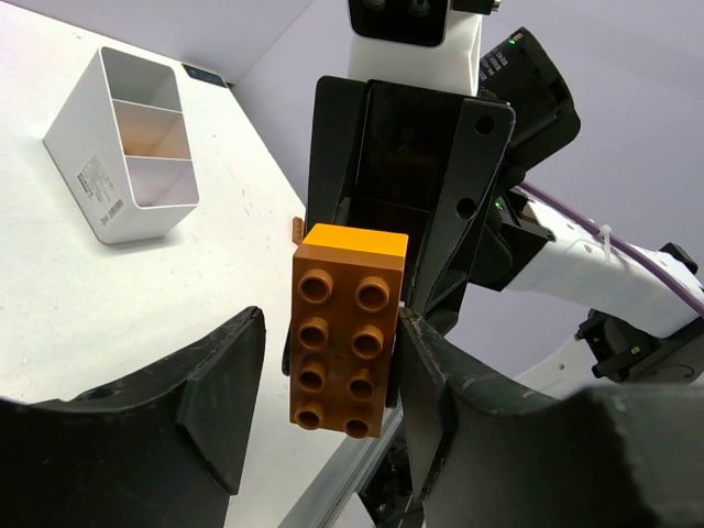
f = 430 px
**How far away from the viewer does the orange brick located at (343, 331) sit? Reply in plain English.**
It's roughly 12.9 cm from the lens.

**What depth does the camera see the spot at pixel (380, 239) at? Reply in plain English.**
The depth is 13.5 cm.

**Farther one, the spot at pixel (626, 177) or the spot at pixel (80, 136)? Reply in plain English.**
The spot at pixel (626, 177).

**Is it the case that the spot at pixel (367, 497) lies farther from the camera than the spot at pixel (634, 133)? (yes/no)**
no

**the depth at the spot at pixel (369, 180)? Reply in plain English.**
The spot at pixel (369, 180) sits about 20.1 cm away.

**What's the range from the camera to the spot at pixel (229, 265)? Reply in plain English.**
The camera is 59.6 cm from the spot at pixel (229, 265).

